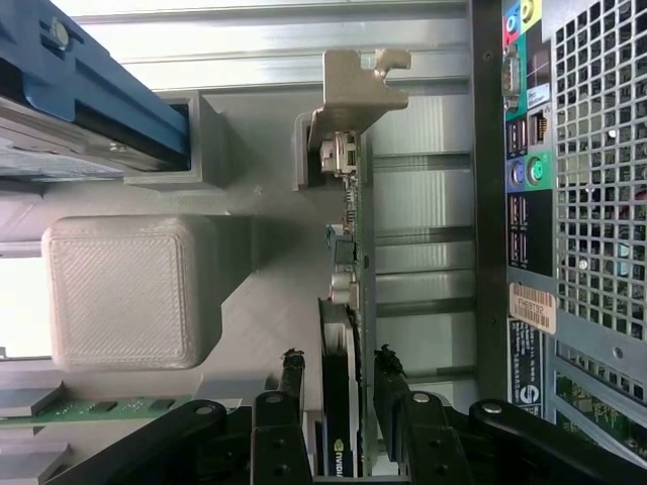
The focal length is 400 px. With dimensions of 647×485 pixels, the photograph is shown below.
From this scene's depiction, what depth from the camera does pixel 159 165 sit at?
15.8cm

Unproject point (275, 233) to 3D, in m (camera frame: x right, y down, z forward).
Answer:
(-0.025, -0.007, 0.210)

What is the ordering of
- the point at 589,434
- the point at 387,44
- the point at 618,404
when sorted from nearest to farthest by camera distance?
1. the point at 618,404
2. the point at 589,434
3. the point at 387,44

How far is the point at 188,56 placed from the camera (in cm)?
20.7

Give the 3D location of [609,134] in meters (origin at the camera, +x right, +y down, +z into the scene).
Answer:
(0.096, -0.038, 0.131)

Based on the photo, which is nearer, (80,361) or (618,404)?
(80,361)

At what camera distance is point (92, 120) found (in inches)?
3.95

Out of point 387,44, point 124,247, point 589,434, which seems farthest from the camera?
point 387,44

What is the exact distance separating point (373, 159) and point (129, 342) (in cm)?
17.0

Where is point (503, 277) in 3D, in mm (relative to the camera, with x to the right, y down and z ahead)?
(93, 16, 203)

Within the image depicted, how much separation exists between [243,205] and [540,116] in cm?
14.4

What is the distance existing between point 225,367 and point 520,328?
157mm

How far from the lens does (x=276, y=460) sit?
7.6 centimetres

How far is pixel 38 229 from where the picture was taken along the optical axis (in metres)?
0.203

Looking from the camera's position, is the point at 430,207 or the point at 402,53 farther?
the point at 430,207

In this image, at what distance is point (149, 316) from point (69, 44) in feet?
0.209

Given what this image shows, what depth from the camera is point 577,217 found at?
149 mm

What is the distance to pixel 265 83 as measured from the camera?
0.209 metres

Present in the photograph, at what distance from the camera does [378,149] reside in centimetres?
21.4

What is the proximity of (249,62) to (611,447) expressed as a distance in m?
0.241

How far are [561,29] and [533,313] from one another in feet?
0.387

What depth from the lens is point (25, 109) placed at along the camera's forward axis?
8.1 centimetres

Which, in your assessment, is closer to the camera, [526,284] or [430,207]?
[526,284]
